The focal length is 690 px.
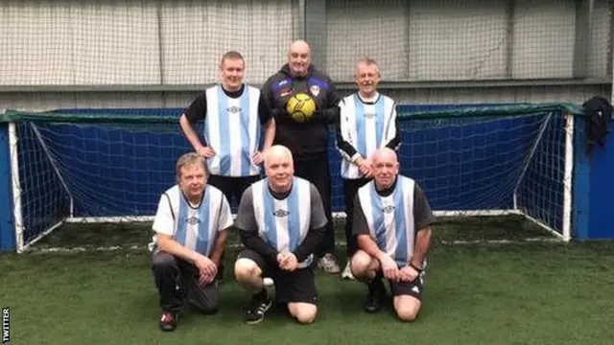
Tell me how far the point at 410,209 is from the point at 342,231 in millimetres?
1980

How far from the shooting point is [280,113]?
423cm

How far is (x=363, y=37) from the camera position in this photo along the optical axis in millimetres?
7590

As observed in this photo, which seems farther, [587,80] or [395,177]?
[587,80]

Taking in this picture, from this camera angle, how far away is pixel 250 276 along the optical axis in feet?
11.4

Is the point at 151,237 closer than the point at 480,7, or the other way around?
the point at 151,237

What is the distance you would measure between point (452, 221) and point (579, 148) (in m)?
1.27

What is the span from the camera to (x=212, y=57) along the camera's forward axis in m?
7.51

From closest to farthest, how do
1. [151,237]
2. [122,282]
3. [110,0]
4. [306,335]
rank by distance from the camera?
[306,335]
[122,282]
[151,237]
[110,0]

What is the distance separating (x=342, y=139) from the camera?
167 inches

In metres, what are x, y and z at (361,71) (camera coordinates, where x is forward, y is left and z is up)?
(4.13, -0.32, 0.60)

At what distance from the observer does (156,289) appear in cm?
411

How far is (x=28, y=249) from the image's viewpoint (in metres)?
5.01

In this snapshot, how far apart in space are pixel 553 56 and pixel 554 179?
2.88 m

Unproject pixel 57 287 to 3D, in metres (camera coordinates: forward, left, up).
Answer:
(4.18, 1.50, -0.69)

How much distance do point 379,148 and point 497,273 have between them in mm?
1095

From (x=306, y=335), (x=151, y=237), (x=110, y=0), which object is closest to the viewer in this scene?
(x=306, y=335)

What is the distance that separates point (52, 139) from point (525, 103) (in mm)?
4886

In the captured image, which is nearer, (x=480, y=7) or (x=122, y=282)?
(x=122, y=282)

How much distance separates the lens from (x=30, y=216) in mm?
5164

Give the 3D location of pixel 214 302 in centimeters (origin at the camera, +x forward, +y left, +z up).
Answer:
(366, 49, -68)

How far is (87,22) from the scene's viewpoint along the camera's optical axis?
736 cm

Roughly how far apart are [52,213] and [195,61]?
2.59 metres
